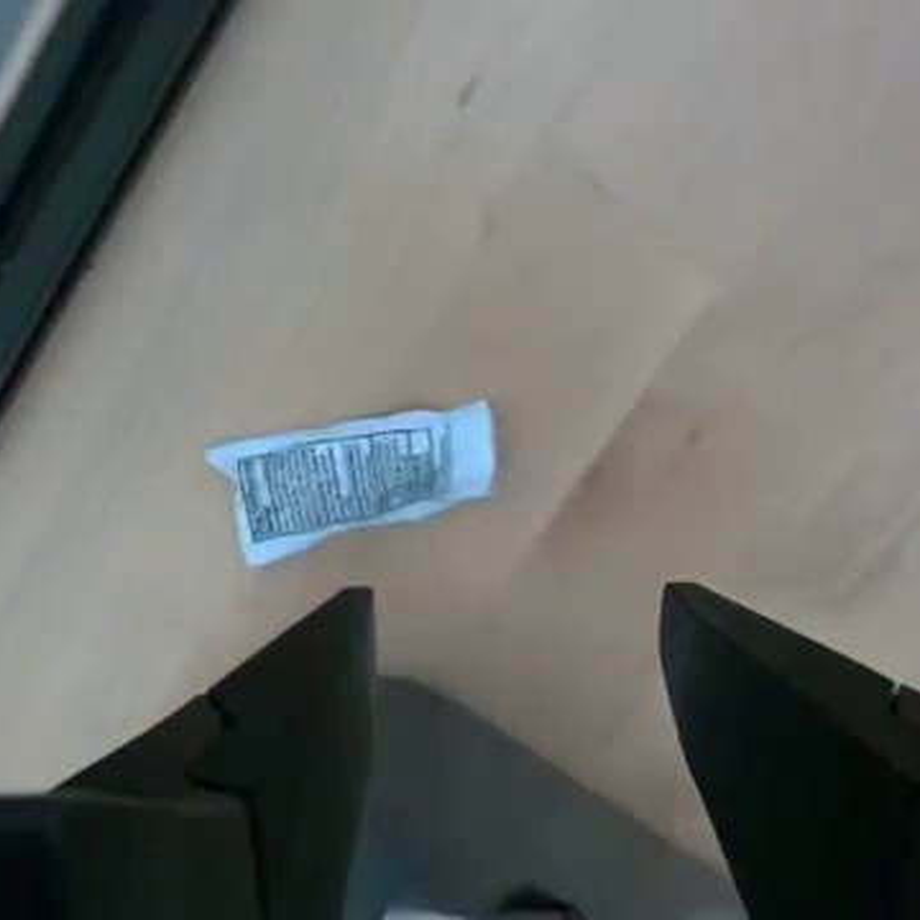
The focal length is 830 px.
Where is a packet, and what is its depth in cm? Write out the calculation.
Pixel: (356, 479)
Edge pixels: (235, 506), (493, 433)
Size in the image = sqrt((493 - 235)^2 + (506 - 433)^2) = 268 px
Physical size ≈ 5.8 cm
Depth = focal length * physical size / size in the image = 830 * 5.8 / 268 = 18.0 cm
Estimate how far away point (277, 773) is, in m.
0.065
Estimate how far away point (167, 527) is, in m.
0.181
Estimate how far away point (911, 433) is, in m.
0.187
